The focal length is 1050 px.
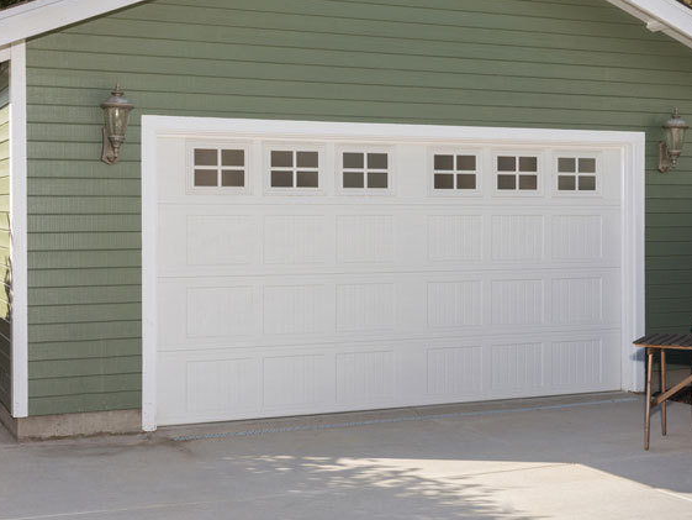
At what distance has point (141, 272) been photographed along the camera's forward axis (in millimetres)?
7234

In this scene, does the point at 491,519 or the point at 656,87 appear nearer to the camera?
the point at 491,519

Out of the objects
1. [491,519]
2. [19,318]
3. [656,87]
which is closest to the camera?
[491,519]

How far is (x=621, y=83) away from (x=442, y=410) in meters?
3.03

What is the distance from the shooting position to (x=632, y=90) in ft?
28.1

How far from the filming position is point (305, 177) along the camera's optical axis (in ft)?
25.6

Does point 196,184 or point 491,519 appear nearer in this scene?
point 491,519

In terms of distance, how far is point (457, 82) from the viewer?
8029 mm

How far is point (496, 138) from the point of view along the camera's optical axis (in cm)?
818

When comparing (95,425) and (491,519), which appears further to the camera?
(95,425)

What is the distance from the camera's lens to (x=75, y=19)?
6.87 m

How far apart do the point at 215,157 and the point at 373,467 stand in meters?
2.59

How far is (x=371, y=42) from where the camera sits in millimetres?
7768

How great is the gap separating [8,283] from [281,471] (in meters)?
2.52

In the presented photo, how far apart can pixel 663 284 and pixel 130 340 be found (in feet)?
14.5

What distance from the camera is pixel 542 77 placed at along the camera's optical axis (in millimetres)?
8288

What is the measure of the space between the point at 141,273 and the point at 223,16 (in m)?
1.86

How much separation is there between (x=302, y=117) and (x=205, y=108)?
0.71 metres

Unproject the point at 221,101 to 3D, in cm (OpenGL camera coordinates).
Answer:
(-86, 110, -737)

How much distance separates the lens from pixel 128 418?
23.8 ft

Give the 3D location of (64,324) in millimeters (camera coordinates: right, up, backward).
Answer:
(-1855, -424, -7054)

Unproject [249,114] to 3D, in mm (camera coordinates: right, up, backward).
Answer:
(-673, 1021, -7436)

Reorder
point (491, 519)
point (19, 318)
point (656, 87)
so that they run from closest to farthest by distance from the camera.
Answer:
point (491, 519) → point (19, 318) → point (656, 87)
